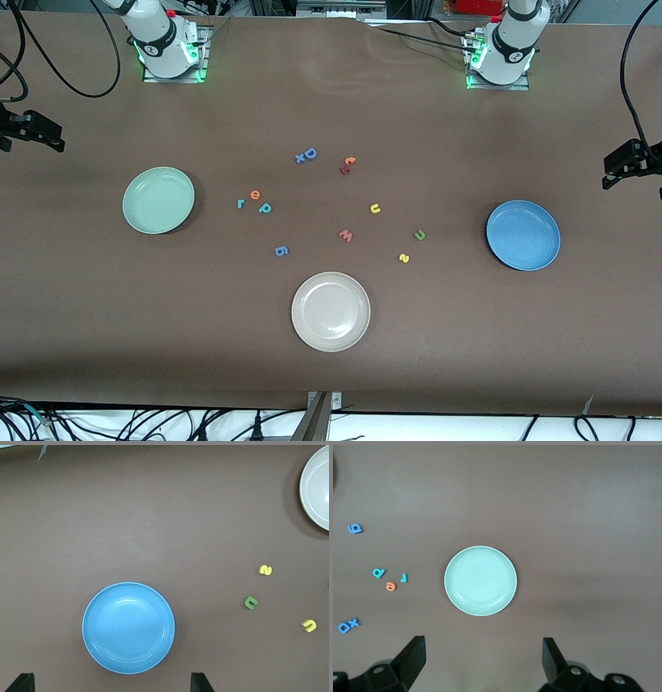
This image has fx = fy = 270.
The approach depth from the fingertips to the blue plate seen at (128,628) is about 412 millimeters.
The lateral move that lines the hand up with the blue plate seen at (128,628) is 6 millimeters right.
